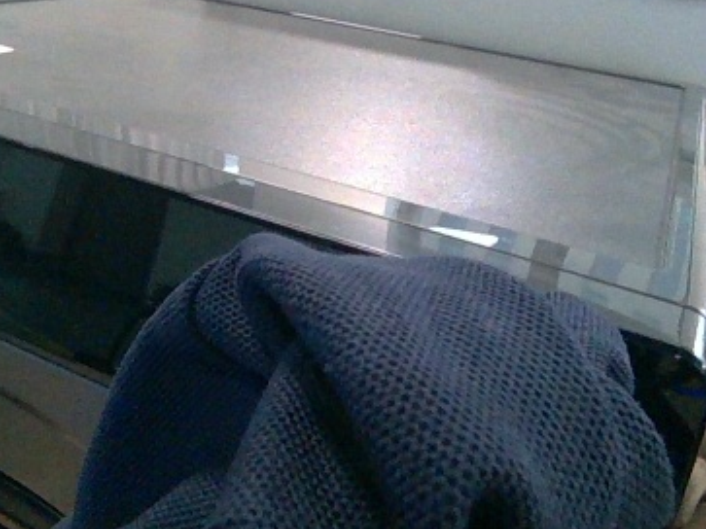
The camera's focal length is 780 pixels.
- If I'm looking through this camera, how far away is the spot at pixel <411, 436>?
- Roughly 0.063 metres.
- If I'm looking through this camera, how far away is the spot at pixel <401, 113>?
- Roughly 0.498 metres.
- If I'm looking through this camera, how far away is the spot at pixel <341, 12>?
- Roughly 0.846 metres.
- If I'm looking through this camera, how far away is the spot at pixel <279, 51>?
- Roughly 0.634 metres.
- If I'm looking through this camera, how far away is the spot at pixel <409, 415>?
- Roughly 0.064 metres.
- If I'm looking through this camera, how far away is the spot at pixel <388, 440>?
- Roughly 0.063 metres.
